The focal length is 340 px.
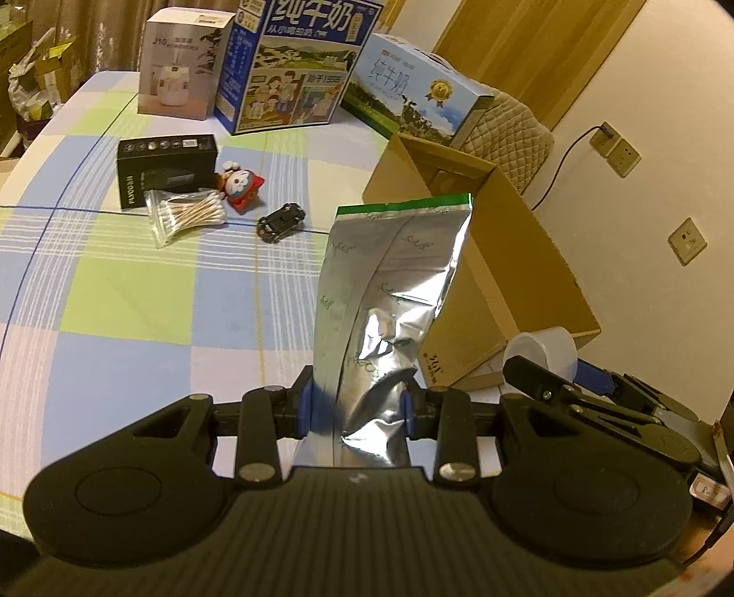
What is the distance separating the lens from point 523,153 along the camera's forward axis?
0.889 m

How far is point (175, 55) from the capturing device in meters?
0.391

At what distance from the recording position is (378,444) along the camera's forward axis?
11.8 centimetres

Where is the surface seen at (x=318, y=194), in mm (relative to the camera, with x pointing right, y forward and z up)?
(-60, 505, 146)

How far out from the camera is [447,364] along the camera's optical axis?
0.340 meters

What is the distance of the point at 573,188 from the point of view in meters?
0.849

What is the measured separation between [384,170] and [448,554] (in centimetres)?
48.0

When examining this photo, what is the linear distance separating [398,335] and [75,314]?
32.9 cm

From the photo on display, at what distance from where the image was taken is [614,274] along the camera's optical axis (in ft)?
2.382

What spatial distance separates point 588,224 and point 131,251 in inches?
41.07

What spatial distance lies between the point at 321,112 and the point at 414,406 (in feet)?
2.095

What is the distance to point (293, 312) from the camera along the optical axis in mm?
371

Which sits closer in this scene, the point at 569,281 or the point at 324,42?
the point at 569,281

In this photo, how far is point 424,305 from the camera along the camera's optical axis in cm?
12.4

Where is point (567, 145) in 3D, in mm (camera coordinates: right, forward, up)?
(651, 849, 451)

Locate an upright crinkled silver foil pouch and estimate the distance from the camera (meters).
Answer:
[389,285], 0.128 meters

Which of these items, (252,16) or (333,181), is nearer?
(252,16)

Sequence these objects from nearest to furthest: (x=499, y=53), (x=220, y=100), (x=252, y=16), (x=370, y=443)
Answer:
(x=370, y=443) < (x=252, y=16) < (x=220, y=100) < (x=499, y=53)
